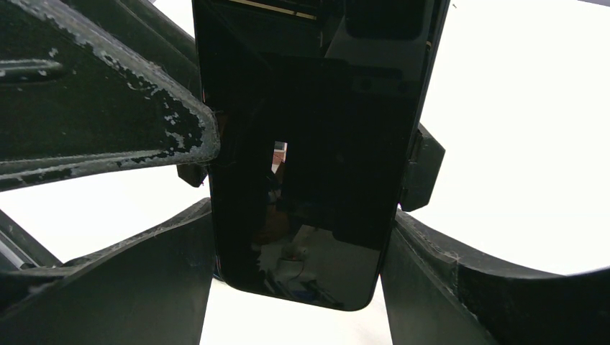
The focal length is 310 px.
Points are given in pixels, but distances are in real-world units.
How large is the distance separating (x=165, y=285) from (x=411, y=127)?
0.286ft

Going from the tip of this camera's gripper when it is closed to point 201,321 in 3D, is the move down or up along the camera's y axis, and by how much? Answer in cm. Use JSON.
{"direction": "down", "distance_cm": 3.9}

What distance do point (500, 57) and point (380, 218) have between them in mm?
461

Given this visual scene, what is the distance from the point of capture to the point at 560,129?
1.275 feet

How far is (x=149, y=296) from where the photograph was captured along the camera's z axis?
77 millimetres

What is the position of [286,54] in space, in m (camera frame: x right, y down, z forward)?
(-0.005, -0.036, 0.095)

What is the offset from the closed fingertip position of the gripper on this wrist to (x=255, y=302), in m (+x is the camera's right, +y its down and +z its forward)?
(-0.051, 0.133, 0.206)

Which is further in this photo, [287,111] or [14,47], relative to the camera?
[287,111]

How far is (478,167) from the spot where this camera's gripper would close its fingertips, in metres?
0.323

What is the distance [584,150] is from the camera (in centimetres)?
37.3

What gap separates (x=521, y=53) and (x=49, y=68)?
0.551 meters

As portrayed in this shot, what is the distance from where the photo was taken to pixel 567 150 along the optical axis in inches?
14.80

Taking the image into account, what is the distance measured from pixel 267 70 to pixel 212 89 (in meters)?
0.020

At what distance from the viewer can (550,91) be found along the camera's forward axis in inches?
16.23

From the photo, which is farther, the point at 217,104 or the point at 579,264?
the point at 579,264

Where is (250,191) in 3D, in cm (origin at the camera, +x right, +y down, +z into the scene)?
(-1.9, 0.8, 11.6)

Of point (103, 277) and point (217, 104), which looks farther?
point (217, 104)

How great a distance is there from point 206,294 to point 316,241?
1.96 inches

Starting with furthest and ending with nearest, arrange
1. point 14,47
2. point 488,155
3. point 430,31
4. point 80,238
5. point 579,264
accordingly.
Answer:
point 80,238 > point 488,155 > point 579,264 > point 430,31 > point 14,47

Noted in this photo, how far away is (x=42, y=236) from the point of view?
0.437m

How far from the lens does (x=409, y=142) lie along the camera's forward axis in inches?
3.97

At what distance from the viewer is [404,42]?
90 millimetres

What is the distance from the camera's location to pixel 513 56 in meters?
0.444

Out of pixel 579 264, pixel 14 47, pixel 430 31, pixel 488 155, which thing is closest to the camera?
pixel 14 47

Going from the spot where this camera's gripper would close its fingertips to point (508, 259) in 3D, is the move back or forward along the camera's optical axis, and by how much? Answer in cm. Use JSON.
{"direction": "forward", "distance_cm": 18.7}

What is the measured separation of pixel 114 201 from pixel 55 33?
44.4 centimetres

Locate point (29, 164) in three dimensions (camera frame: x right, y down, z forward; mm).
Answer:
(-61, -1, 69)
